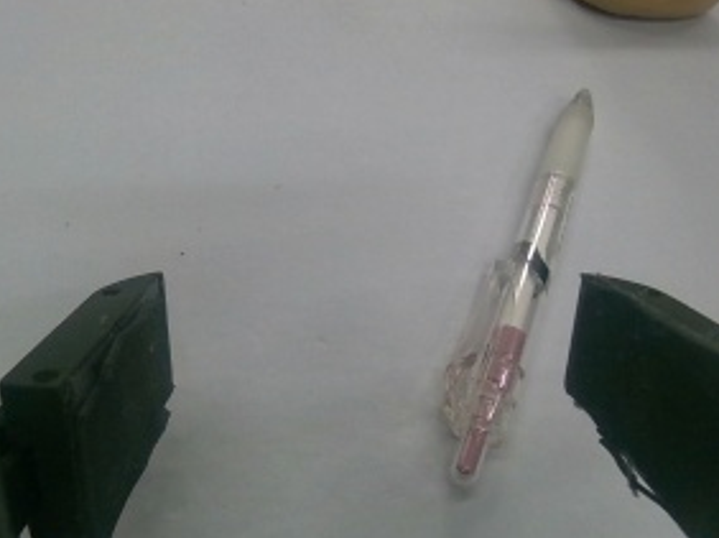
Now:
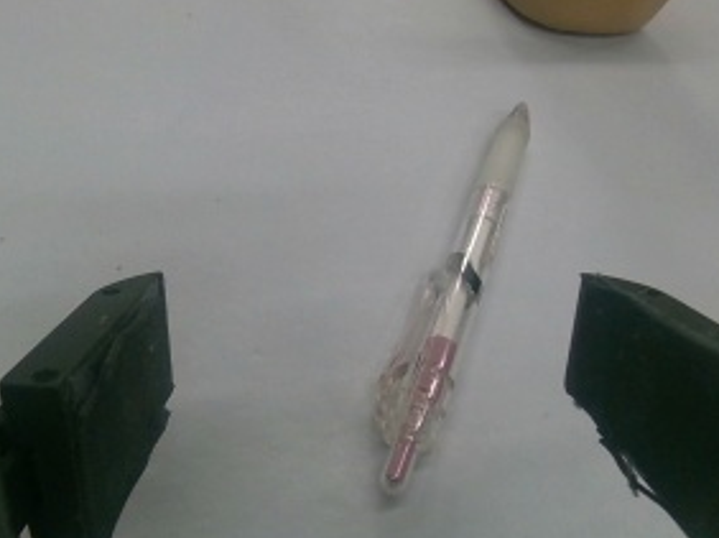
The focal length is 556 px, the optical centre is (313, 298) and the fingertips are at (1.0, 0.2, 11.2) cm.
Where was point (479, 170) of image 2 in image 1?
[541, 158]
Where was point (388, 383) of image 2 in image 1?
[456, 373]
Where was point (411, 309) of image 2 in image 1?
[476, 299]
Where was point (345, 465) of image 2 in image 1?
[414, 455]
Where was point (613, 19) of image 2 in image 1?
[677, 3]
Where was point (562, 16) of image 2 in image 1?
[624, 1]
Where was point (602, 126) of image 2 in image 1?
[669, 113]
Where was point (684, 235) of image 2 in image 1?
out of view
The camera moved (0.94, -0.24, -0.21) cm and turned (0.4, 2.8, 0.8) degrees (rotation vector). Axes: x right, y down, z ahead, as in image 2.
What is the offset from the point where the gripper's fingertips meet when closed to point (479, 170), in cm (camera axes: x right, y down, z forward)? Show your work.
Match in image 1: (541, 158)
Lens distortion: small
Without the rotation = (541, 158) rotated by (-0.4, -2.8, -0.8) degrees = (508, 162)
Shift in x = 508 - 479 = 29 px
Pixels from centre = 508 - 313 = 195 px
Depth = (focal length · move right - pixels from centre · move ahead) / shift = (556 · 0.94 - 195 · (-0.21)) / 29 = (522.64 - (-40.95)) / 29 = 563.59 / 29 = 19.4 cm
Right of the camera = (x - centre x) · depth / focal length = (479 - 313) · 19.4 / 556 = 5.8 cm
Down from the camera = (y - centre y) · depth / focal length = (170 - 298) · 19.4 / 556 = -4.5 cm
From the fingertips = (right, down, depth) - fingertips = (5.8, -4.5, 19.4) - (1.0, 0.2, 11.2) = (4.8, -4.7, 8.2) cm
Is that point where the fingertips would close? no
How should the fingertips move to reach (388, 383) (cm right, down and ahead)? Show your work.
Match in image 1: (456, 373)
Lens distortion: small
Without the rotation = (456, 373) rotated by (-0.4, -2.8, -0.8) degrees = (429, 374)
Shift in x = 429 - 388 = 41 px
Pixels from centre = 429 - 313 = 116 px
Depth = (focal length · move right - pixels from centre · move ahead) / shift = (556 · 0.94 - 116 · (-0.21)) / 41 = (522.64 - (-24.36)) / 41 = 547 / 41 = 13.3 cm
Right of the camera = (x - centre x) · depth / focal length = (388 - 313) · 13.3 / 556 = 1.8 cm
Down from the camera = (y - centre y) · depth / focal length = (383 - 298) · 13.3 / 556 = 2.0 cm
From the fingertips = (right, down, depth) - fingertips = (1.8, 2.0, 13.3) - (1.0, 0.2, 11.2) = (0.8, 1.8, 2.1) cm
Is that point where the fingertips would close? no
